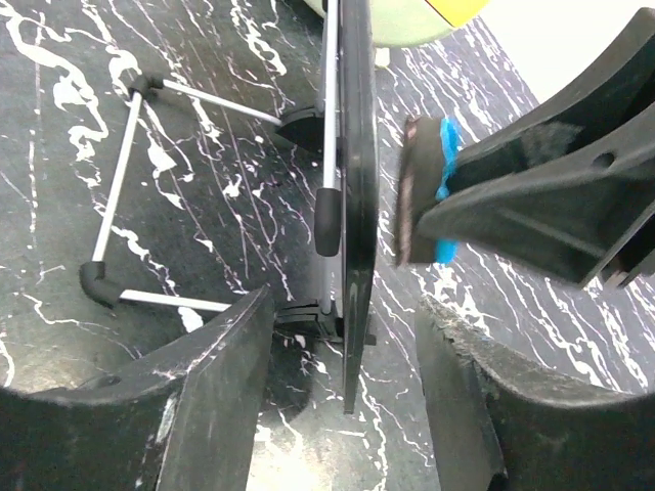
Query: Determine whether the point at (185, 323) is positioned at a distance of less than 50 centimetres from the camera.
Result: yes
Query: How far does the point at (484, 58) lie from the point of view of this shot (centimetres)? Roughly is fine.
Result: The depth is 67 centimetres.
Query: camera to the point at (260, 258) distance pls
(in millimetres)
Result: Its depth is about 290 millimetres.
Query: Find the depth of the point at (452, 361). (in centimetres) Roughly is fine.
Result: That's 9 centimetres.
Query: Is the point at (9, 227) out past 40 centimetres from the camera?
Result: no
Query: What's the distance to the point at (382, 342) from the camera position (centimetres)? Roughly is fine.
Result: It's roughly 32 centimetres from the lens.
